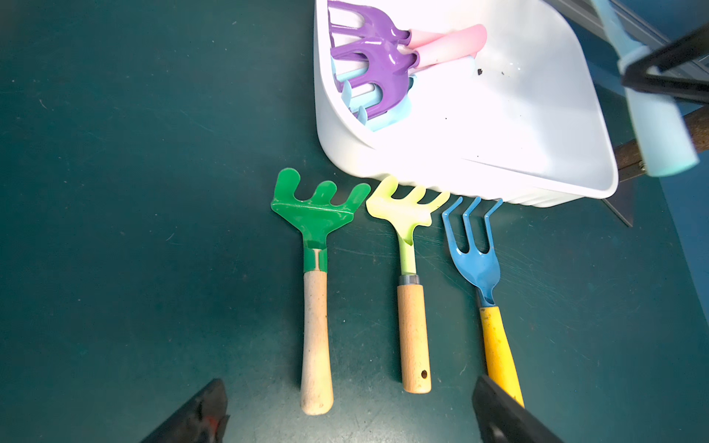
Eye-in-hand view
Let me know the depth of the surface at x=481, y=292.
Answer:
Approximately 24.5cm.
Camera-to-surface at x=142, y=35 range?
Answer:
It's 19.4cm away.
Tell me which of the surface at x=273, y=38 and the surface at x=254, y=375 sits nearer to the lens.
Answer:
Looks like the surface at x=254, y=375.
